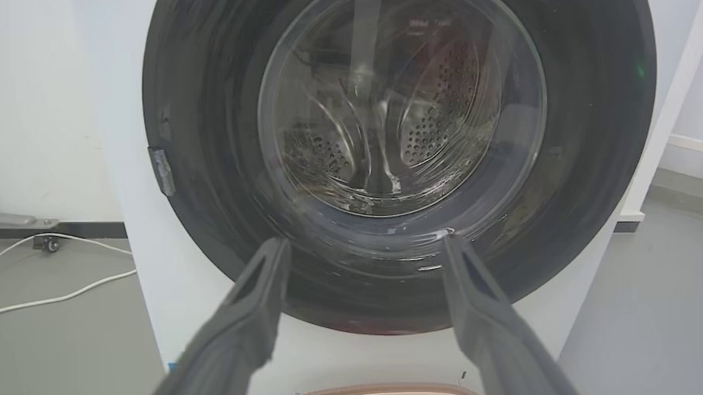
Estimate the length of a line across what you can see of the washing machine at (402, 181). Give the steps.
True span ≈ 54.1 cm
Opposite edges: (113, 181), (629, 181)
Span in the image = 629 - 113 = 516 px
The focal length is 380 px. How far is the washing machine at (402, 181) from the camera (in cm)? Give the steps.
Distance = focal length * true span / span in the image = 380 * 54.1 / 516 = 39.8 cm
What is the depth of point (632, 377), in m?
0.747
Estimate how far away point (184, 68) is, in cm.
32.8
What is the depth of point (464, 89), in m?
0.425
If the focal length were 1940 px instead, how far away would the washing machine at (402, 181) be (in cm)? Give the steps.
Distance = focal length * true span / span in the image = 1940 * 54.1 / 516 = 203.4 cm
